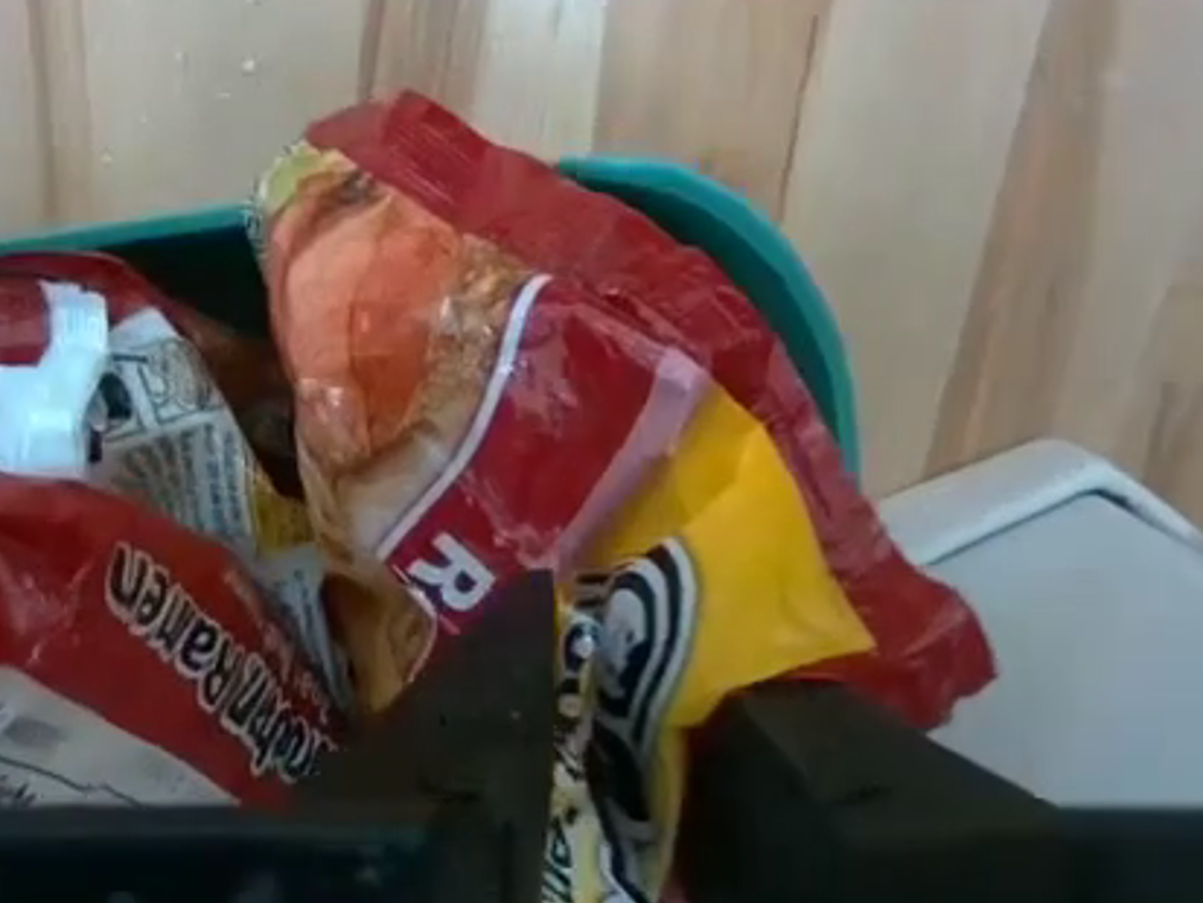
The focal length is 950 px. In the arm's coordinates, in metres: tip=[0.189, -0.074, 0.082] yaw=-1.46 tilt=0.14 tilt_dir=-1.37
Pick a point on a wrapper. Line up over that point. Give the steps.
Wrapper: pixel (601, 653)
Going straight down, the gripper lands at: (503, 392)
Gap right in the picture ≈ -0.005 m (measured parallel to the ground, though from here the point appears right of the landing spot)
Gap up in the picture ≈ 0.009 m (measured parallel to the ground, though from here the point appears below the landing spot)
Picture right, in the arm's axes = (cos(yaw), sin(yaw)) = (cos(-1.46), sin(-1.46)) = (0.111, -0.994)
Picture up, in the arm's axes = (-sin(yaw), cos(yaw)) = (0.994, 0.111)
Move = gap right × picture right + gap up × picture up = -0.005 × (0.111, -0.994) + 0.009 × (0.994, 0.111) = (0.008, 0.006) m
Goal = tip + move = (0.189, -0.074) + (0.008, 0.006) = (0.197, -0.068) m
Distance to move = √(0.008² + 0.006²) = 0.010 m
Lined up already (within 0.02 m)? 0.010 < 0.02, so yes
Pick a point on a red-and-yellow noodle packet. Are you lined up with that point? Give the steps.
Red-and-yellow noodle packet: pixel (537, 412)
Going straight down, the gripper lands at: (503, 392)
Gap right in the picture ≈ -0.009 m (measured parallel to the ground, though from here the point appears right of the landing spot)
Gap up in the picture ≈ 0.027 m (measured parallel to the ground, though from here the point appears below the landing spot)
Picture right, in the arm's axes = (cos(yaw), sin(yaw)) = (cos(-1.46), sin(-1.46)) = (0.111, -0.994)
Picture up, in the arm's axes = (-sin(yaw), cos(yaw)) = (0.994, 0.111)
Move = gap right × picture right + gap up × picture up = -0.009 × (0.111, -0.994) + 0.027 × (0.994, 0.111) = (0.026, 0.012) m
Goal = tip + move = (0.189, -0.074) + (0.026, 0.012) = (0.215, -0.062) m
Distance to move = √(0.026² + 0.012²) = 0.029 m
Lined up (within 0.02 m)? 0.029 ≥ 0.02, so no
